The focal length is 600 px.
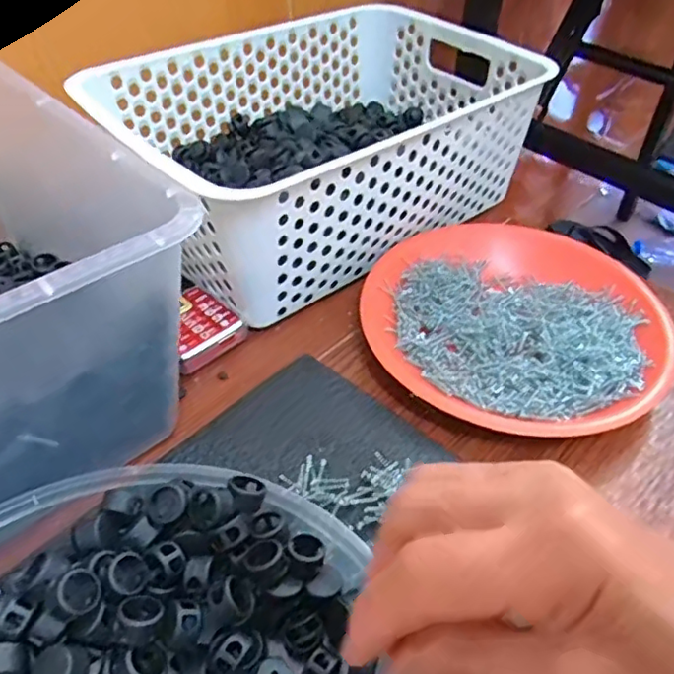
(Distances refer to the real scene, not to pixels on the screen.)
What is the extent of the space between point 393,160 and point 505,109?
11.0 cm

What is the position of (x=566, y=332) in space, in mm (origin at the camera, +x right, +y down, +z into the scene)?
(144, -3, 376)

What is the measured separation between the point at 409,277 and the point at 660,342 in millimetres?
165

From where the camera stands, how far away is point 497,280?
0.446m

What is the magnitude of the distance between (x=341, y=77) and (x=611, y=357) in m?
0.359

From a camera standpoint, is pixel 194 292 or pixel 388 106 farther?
pixel 388 106

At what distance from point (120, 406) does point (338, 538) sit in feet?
0.403

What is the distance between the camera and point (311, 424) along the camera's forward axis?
1.114ft

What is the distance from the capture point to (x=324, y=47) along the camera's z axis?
53.6 cm

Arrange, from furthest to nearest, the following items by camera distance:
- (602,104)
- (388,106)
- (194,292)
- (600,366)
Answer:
(602,104) → (388,106) → (194,292) → (600,366)

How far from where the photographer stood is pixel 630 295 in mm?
403

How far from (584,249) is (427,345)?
0.476 feet

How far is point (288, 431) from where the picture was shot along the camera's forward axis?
33.6 cm

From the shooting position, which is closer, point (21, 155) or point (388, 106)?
point (21, 155)

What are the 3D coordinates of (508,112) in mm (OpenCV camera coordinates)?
(123, -160, 433)

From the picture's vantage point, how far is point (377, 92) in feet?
1.896

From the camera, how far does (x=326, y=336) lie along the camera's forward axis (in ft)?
1.339

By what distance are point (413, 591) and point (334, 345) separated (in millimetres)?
253

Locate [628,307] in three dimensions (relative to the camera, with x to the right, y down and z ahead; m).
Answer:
(0.196, -0.020, 0.401)

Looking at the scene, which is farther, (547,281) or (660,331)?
(547,281)

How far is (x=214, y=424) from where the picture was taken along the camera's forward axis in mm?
339

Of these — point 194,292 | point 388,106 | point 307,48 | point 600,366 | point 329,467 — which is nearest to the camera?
point 329,467

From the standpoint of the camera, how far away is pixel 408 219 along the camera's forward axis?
0.428m
